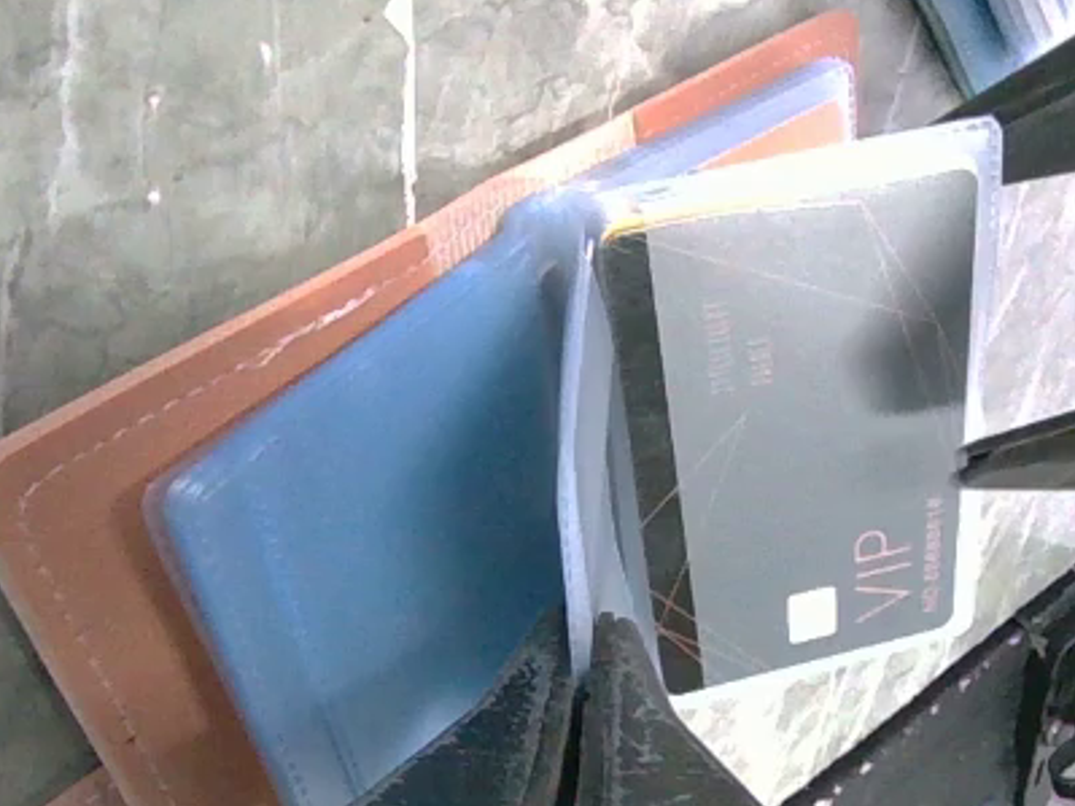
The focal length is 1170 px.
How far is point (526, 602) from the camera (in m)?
0.166
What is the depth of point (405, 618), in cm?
14.8
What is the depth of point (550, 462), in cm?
16.5
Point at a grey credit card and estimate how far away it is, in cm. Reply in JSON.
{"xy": [790, 305], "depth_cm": 16.6}
